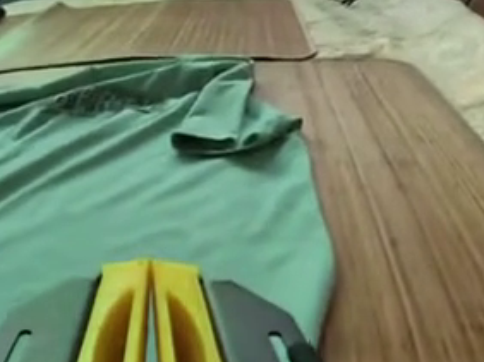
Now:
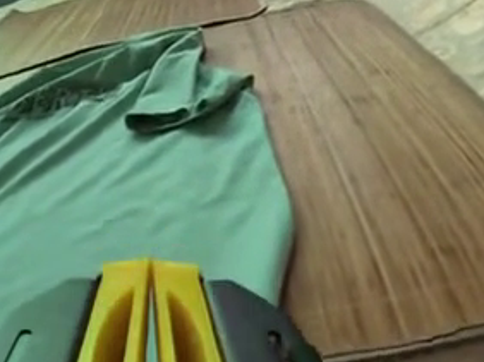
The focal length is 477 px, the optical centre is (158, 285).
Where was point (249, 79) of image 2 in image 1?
[298, 122]
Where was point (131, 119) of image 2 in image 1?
[176, 137]
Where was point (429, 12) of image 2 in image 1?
[476, 90]
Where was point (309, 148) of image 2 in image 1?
[352, 202]
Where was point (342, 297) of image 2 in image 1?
[376, 355]
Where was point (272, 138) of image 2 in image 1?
[316, 185]
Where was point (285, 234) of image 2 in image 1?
[326, 284]
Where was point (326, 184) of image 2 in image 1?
[367, 242]
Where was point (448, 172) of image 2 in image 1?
[483, 251]
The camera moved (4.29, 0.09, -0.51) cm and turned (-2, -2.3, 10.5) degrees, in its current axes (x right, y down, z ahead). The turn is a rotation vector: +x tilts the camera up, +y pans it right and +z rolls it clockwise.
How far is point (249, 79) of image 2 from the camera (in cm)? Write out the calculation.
Same point in image 1: (298, 122)
Lens distortion: too large to triangulate
Estimated depth ≈ 55.5 cm
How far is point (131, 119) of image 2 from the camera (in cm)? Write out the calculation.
Same point in image 1: (176, 137)
Lens distortion: too large to triangulate
Estimated depth ≈ 55.2 cm
